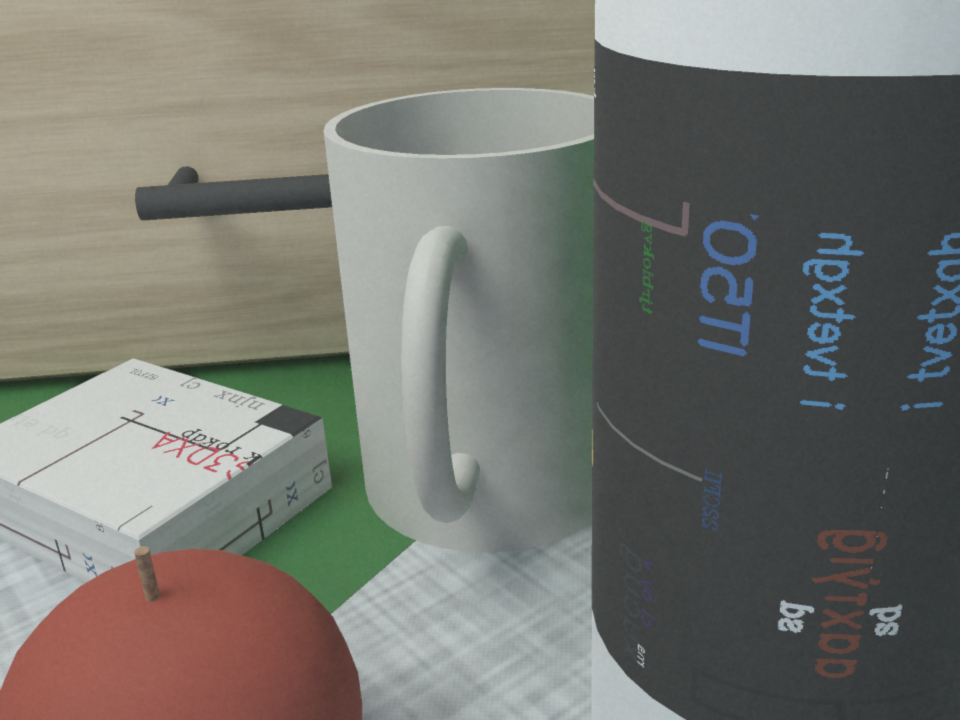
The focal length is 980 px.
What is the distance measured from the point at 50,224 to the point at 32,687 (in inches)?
9.09

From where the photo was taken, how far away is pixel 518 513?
274mm

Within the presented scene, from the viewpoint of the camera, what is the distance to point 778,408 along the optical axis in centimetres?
13.7

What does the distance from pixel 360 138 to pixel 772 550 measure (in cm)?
18.3

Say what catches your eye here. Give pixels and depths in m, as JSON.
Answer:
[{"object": "box", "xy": [153, 469], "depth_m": 0.276}]

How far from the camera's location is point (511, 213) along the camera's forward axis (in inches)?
9.27

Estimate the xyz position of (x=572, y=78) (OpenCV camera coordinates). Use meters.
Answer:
(0.033, -0.099, 0.347)

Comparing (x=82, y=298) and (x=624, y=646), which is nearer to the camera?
(x=624, y=646)

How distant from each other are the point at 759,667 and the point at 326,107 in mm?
252

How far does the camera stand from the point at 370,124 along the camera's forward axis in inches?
11.30

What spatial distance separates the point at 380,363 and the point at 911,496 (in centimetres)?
15.5

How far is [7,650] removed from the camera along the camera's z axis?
252 millimetres

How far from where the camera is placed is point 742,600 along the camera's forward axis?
0.503ft

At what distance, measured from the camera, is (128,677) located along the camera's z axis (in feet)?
0.52

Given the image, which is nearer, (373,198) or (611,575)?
(611,575)

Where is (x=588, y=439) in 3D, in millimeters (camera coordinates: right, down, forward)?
(30, 22, 276)

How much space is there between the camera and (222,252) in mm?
364

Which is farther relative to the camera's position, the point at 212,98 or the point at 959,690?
the point at 212,98
